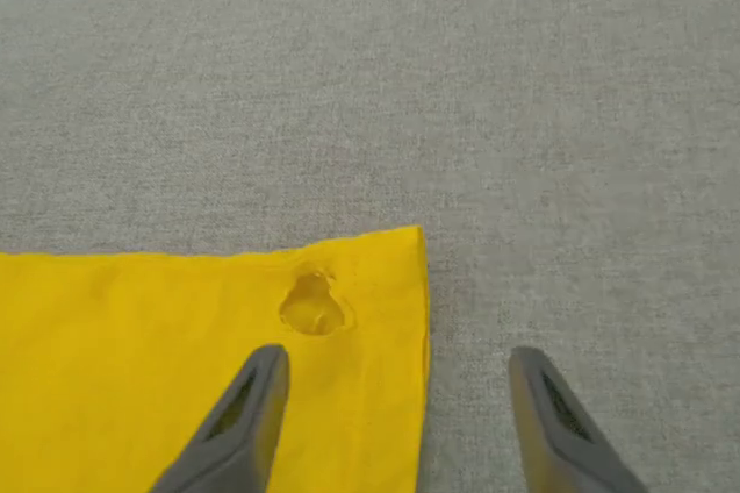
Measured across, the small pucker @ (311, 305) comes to 2 cm.
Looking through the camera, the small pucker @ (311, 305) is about 16 cm away.
